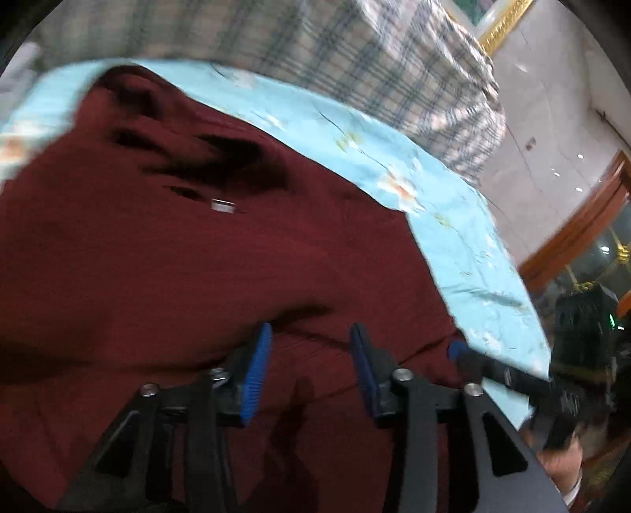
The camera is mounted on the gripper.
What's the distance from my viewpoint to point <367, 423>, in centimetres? Roughly 14.7 cm
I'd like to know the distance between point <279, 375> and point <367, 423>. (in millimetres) Roughly 77 mm
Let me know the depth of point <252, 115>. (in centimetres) Roughly 27.4 cm
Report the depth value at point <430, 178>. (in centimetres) Roughly 48.8 cm
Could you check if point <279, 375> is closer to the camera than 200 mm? Yes
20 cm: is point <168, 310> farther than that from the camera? No
